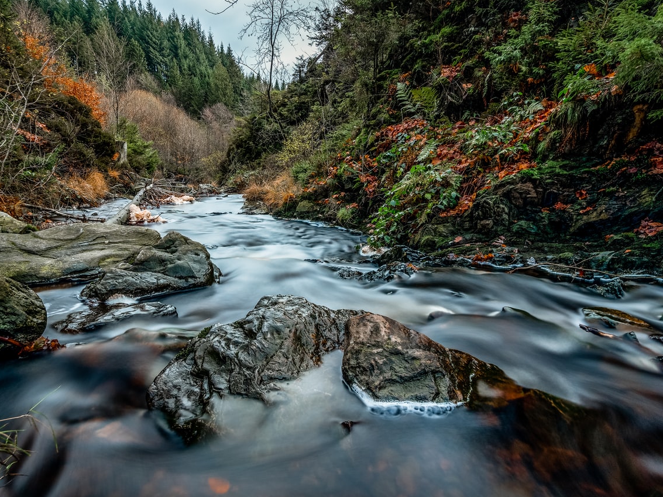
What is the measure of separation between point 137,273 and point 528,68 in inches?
300

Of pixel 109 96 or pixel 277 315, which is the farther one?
pixel 109 96

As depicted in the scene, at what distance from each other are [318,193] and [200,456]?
840cm

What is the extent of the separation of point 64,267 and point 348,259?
4.17m

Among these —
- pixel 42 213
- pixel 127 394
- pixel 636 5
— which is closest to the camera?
pixel 127 394

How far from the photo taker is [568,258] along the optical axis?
400 cm

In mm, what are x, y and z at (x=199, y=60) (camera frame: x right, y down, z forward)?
(-25595, -36671, 58622)

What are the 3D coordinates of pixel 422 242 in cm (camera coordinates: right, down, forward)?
(159, -11, 525)

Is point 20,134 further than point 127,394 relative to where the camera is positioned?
Yes

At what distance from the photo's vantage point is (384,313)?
3504 millimetres

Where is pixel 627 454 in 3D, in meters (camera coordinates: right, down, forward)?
(1.60, 1.12, 1.65)

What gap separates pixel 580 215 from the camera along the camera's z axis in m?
4.11

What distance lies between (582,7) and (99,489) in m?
9.74

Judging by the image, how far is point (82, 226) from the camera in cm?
471

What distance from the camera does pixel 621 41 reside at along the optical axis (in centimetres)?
351

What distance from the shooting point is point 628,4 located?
4.17 metres

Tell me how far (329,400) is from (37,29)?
88.0 feet

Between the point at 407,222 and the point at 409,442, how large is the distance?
4.44 m

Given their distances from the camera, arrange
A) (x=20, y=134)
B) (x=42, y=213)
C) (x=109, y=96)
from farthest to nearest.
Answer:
(x=109, y=96) → (x=20, y=134) → (x=42, y=213)

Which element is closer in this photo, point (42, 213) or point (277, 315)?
point (277, 315)

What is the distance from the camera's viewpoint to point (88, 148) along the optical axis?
40.6ft

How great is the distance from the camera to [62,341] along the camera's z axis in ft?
8.70

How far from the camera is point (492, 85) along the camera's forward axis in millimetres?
6539
